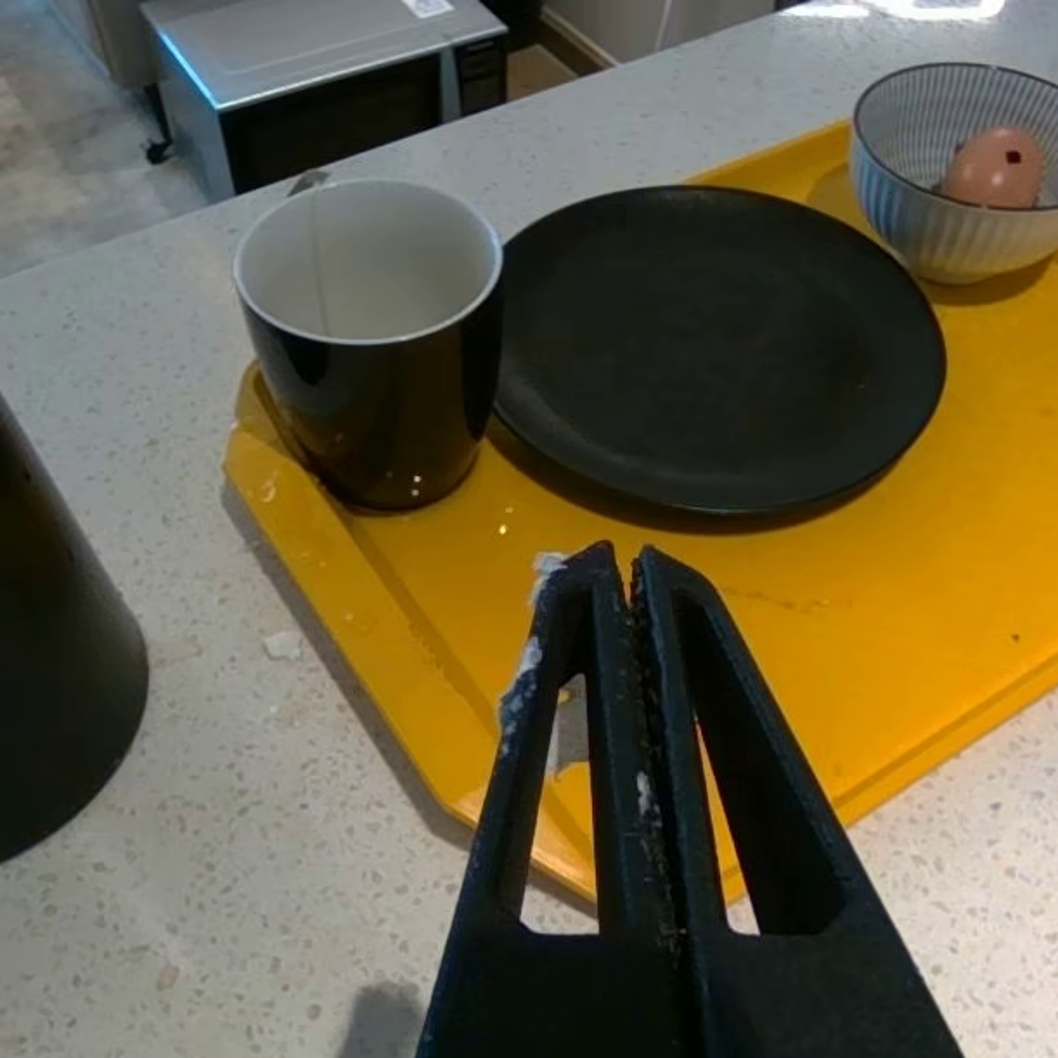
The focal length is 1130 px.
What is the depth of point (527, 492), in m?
0.450
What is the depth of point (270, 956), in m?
0.344
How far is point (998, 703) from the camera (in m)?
0.384
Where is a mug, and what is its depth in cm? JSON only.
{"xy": [369, 262], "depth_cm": 42.0}
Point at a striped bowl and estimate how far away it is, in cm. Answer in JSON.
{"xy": [930, 106], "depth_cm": 52.6}
